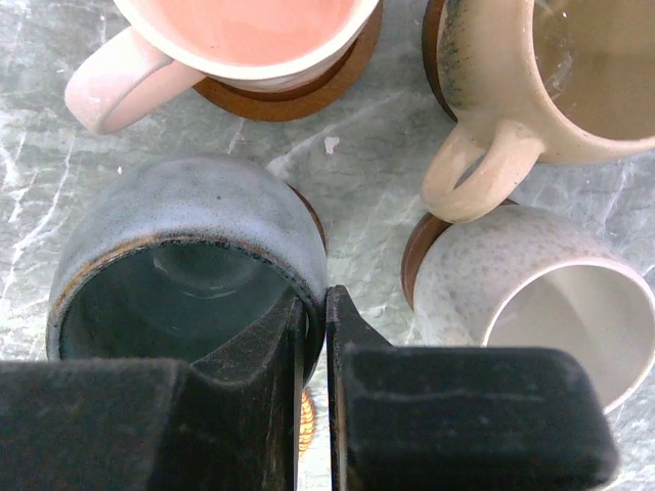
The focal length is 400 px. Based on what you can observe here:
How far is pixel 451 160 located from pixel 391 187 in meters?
0.057

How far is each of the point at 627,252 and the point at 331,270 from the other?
18.9 centimetres

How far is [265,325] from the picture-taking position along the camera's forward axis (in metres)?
0.101

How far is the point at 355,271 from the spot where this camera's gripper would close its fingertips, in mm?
94

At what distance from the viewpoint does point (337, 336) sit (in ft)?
0.304

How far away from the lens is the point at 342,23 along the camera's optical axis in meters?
0.126

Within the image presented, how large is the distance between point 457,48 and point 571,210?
0.472 ft

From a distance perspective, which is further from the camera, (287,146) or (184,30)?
(287,146)

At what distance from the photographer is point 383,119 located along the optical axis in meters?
0.219

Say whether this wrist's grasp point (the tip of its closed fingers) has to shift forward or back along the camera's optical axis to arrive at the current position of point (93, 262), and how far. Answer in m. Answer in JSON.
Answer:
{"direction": "back", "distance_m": 0.045}

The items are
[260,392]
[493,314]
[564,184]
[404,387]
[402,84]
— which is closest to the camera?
[404,387]

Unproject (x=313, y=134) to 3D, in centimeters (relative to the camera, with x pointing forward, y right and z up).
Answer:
(21.9, -1.2, 5.9)

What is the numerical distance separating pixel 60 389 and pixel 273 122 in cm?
19.9

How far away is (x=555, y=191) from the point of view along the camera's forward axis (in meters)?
0.238

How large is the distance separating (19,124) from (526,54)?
0.238m

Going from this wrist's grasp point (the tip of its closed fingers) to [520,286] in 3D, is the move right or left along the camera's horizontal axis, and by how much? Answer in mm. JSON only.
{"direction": "right", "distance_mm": 73}

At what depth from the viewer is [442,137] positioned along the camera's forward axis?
0.225 metres

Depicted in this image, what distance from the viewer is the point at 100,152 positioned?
0.699ft

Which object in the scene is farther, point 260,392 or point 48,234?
point 48,234

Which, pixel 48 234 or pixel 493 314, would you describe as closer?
pixel 493 314

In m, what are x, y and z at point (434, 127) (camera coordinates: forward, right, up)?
(0.223, 0.055, 0.064)

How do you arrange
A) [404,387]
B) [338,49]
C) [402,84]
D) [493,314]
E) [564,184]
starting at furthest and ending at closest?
[564,184], [402,84], [493,314], [338,49], [404,387]

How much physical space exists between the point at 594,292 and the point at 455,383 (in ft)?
0.636

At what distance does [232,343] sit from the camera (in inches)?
3.52

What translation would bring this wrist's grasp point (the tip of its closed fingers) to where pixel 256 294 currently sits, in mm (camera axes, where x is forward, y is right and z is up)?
(41, -34, -8)

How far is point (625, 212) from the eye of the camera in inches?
9.67

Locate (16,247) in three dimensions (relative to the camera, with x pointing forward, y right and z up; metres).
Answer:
(0.223, -0.178, -0.002)
